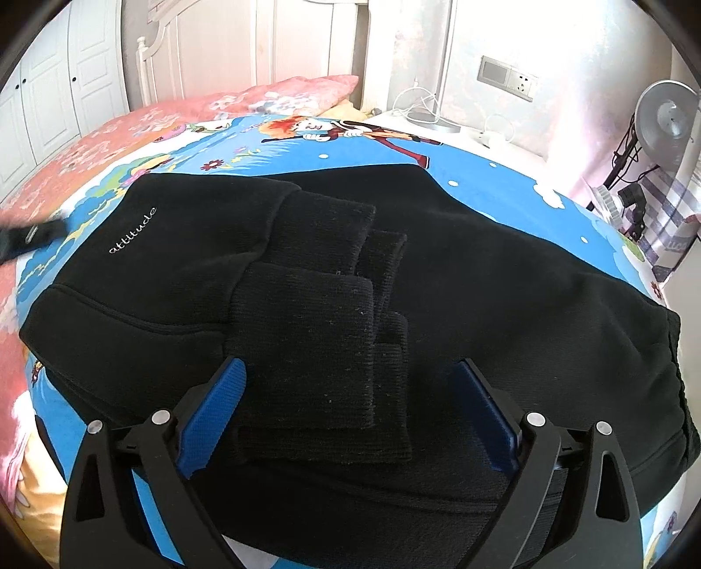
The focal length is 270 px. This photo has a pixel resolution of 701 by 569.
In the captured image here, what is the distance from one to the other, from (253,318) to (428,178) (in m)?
0.192

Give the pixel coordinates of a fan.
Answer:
(666, 117)

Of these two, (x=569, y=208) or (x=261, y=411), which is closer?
(x=261, y=411)

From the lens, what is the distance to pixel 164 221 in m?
0.173

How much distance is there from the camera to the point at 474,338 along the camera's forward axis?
151 millimetres

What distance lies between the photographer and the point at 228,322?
11.8 centimetres

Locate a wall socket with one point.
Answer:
[508, 78]

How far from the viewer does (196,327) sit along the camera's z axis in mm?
118

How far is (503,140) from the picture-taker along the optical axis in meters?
0.535

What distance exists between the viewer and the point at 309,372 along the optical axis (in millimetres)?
106

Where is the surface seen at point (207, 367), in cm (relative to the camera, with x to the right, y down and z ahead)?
(-6.7, 3.5, 10.7)

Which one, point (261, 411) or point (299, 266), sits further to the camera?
point (299, 266)

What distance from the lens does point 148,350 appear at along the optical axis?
0.110m

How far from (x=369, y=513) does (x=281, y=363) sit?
0.255 ft

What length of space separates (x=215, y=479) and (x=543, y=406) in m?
0.182

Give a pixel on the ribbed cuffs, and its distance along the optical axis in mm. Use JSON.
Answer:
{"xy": [306, 342], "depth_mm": 112}

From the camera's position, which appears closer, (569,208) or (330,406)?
(330,406)

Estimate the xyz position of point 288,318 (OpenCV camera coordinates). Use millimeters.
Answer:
(-29, 13, 117)

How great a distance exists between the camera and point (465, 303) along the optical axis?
0.165 metres

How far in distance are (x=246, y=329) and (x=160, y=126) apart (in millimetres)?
945

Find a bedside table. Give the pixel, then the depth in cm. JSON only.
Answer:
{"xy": [469, 141], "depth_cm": 55.7}

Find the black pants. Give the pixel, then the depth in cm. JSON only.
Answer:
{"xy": [482, 284], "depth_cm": 17.2}
